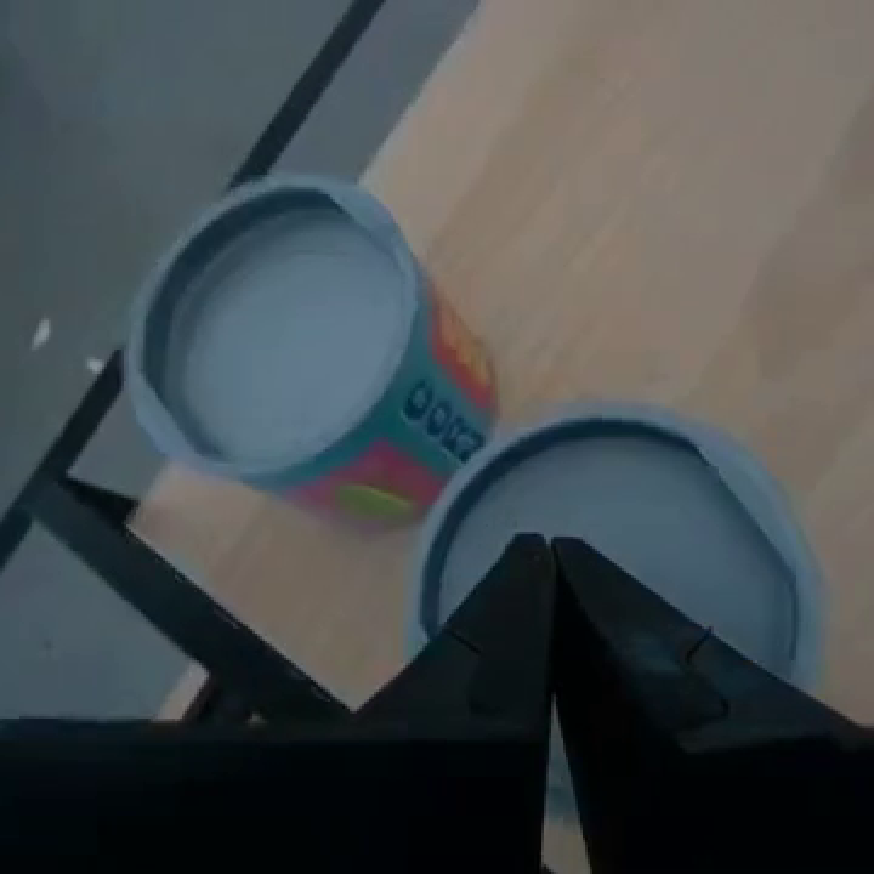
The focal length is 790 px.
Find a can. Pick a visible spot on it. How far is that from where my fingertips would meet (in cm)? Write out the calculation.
Where the fingertips would meet: pixel (563, 581), depth ≈ 11.0 cm
Can: pixel (309, 377), depth ≈ 15.4 cm
Ahead = object depth − fingertip depth = 15.4 − 11.0 = 4.4 cm
Right of the fingertips ≈ -4.6 cm
Down from the fingertips ≈ -3.2 cm
Total distance = √(ahead² + right² + down²) = √(4.4² + (-4.6)² + (-3.2)²) = 7.1 cm
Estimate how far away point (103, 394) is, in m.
1.543
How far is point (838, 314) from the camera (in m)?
0.181
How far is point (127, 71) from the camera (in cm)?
179.7
